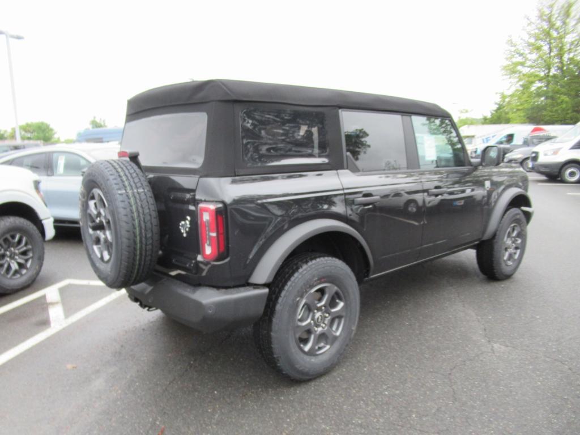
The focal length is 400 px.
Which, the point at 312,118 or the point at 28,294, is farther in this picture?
the point at 28,294

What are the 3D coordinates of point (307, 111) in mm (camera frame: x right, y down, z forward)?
(119, -706, 2691)

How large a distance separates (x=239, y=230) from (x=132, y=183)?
696mm

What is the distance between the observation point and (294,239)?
2.42 meters

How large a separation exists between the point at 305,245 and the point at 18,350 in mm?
2423

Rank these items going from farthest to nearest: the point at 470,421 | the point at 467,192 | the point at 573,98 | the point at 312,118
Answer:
1. the point at 573,98
2. the point at 467,192
3. the point at 312,118
4. the point at 470,421

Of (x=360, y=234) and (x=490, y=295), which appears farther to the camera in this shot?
(x=490, y=295)

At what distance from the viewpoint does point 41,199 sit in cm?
473

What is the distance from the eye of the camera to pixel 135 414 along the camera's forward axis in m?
2.36

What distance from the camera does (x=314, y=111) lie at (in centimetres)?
272

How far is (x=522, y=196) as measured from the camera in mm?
4430

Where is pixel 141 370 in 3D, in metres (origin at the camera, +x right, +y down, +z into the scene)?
(-1.04, 1.07, 2.83)

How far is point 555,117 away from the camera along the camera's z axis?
1193 inches

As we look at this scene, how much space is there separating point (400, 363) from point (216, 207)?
173cm

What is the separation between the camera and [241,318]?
228 cm

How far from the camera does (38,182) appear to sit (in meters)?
4.71

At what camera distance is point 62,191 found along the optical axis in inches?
249

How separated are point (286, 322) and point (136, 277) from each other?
94 cm

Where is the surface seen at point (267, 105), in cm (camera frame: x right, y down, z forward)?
(-14, -69, 248)

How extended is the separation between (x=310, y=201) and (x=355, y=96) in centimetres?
99

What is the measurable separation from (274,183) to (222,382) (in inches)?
54.0

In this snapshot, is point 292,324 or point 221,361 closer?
point 292,324

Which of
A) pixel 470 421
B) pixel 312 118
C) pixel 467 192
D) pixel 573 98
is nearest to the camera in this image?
pixel 470 421
